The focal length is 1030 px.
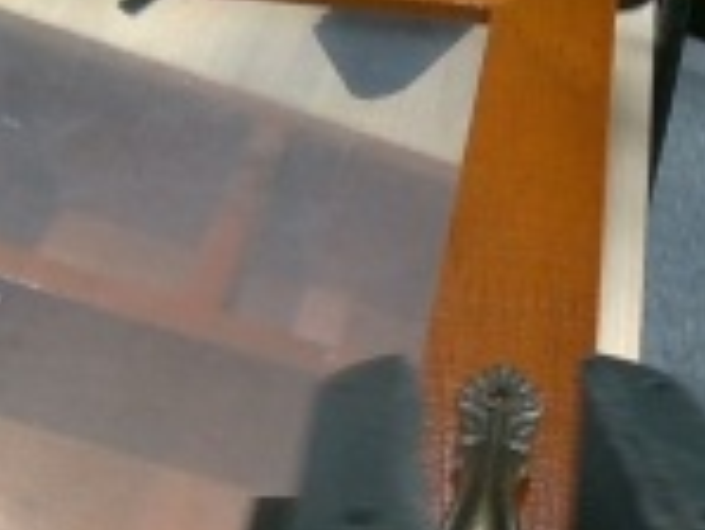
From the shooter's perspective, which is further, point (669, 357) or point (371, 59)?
point (669, 357)

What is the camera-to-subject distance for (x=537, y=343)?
14.4cm

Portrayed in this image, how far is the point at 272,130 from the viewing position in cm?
18.9

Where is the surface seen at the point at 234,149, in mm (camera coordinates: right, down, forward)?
(-21, -20, 187)

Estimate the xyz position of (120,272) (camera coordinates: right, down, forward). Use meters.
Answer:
(-0.038, 0.002, 0.173)

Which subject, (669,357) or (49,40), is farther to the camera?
(669,357)

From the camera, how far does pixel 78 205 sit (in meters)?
0.181

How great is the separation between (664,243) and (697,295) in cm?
9.1

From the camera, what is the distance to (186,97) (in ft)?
0.637

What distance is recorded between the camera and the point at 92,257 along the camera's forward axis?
6.88 inches

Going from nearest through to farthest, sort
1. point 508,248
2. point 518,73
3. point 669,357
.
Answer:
1. point 508,248
2. point 518,73
3. point 669,357

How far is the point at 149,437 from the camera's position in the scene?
150 mm

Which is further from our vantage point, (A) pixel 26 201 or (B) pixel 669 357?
(B) pixel 669 357

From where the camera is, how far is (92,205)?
18.1 centimetres

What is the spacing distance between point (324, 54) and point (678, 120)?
4.921ft

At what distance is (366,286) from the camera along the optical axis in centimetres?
16.8

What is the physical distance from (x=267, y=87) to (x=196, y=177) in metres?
0.023

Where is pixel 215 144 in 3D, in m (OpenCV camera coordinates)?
(-0.024, -0.021, 0.188)

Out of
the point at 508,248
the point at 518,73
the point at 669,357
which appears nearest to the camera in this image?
the point at 508,248

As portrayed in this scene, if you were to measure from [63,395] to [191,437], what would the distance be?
0.023 m

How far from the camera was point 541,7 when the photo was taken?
199 millimetres

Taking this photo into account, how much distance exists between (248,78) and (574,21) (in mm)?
62
